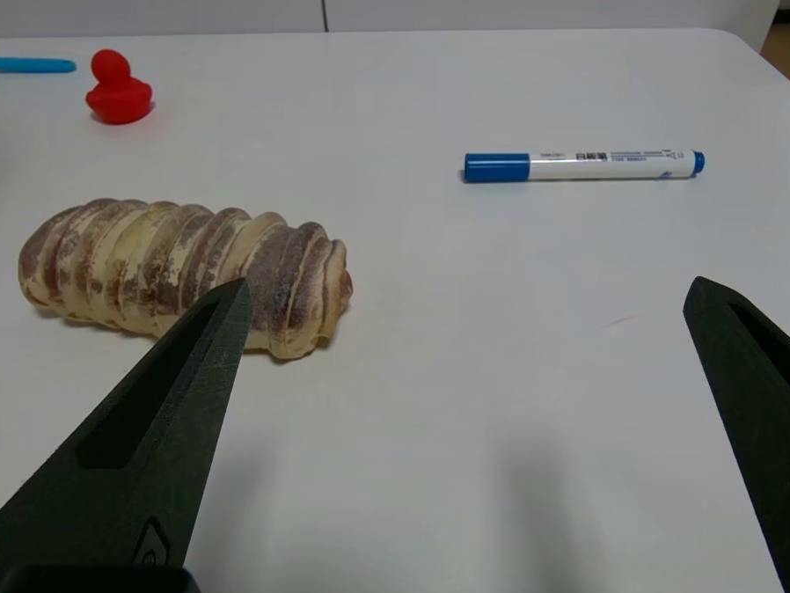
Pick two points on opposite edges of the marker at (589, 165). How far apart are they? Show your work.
Real span ~ 15.0 cm
Opposite edges: (464, 168), (704, 163)
Apparent span = sqrt((704 - 464)**2 + (168 - 163)**2) = 240 px
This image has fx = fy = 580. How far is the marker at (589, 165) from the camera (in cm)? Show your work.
Depth = focal length * real span / apparent span = 580 * 15.0 / 240 = 36.2 cm
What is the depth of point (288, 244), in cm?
24.4
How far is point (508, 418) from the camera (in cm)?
22.3
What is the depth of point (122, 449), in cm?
8.6
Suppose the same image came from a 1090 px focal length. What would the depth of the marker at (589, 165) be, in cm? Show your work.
Depth = focal length * real span / apparent span = 1090 * 15.0 / 240 = 68.1 cm
